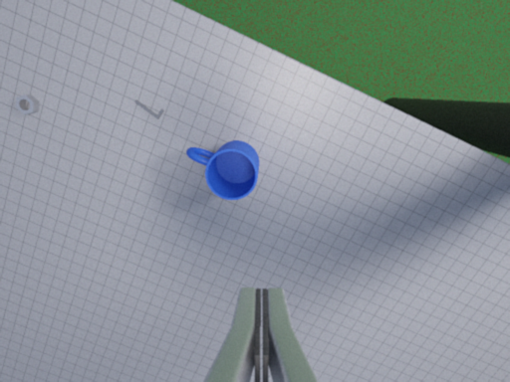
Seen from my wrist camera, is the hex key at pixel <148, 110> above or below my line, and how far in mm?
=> 67 mm up.
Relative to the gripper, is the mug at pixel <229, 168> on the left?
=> yep
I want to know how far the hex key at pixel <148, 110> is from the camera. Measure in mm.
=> The depth is 486 mm.
